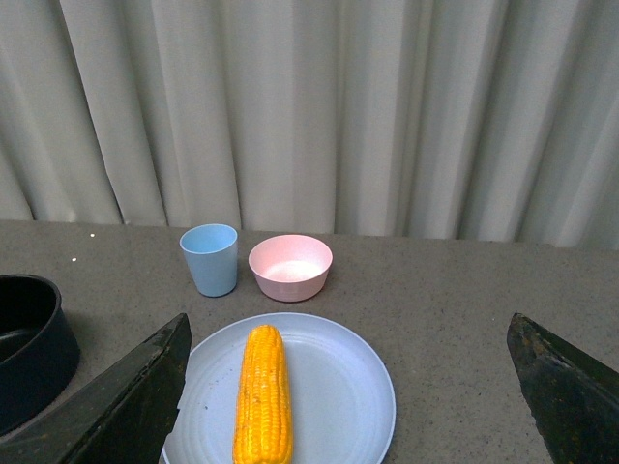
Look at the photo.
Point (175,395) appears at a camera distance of 9.0cm.
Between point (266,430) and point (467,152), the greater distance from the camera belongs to point (467,152).
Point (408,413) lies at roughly 38.6cm from the camera.
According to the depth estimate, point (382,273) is 59.2cm from the camera.
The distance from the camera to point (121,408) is 6.9cm.
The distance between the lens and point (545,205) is 66.2cm.
